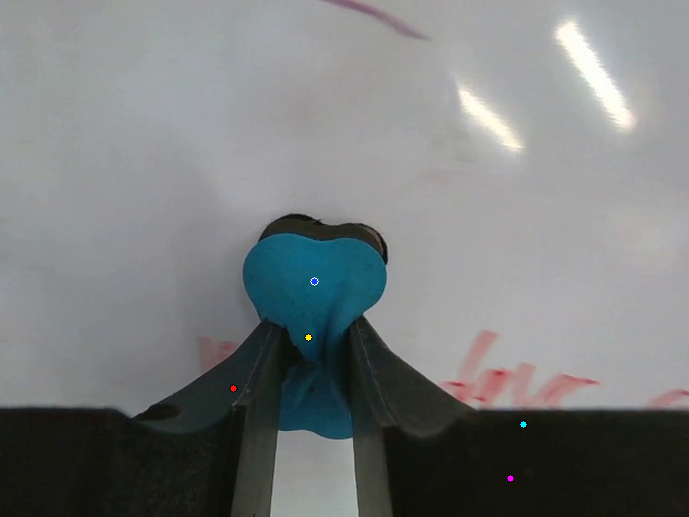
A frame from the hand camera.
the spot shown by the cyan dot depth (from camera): 3 cm
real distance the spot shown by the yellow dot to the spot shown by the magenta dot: 10 cm
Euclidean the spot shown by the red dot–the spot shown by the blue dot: 4 cm
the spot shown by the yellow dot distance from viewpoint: 13 cm
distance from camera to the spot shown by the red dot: 9 cm
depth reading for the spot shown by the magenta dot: 3 cm
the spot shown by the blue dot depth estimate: 12 cm
